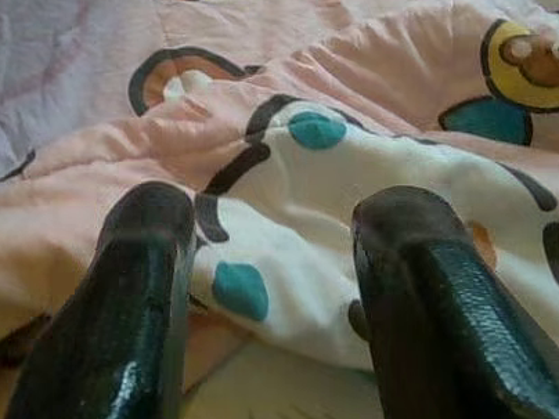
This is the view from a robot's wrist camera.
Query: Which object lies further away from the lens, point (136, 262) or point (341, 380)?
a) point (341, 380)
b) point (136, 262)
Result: a)
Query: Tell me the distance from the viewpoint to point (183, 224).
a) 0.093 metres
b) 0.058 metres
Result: a)
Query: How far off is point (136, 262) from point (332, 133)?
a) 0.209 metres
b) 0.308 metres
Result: a)
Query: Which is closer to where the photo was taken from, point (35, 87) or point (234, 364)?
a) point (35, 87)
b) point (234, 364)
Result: b)
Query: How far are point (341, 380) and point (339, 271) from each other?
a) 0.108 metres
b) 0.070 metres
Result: b)
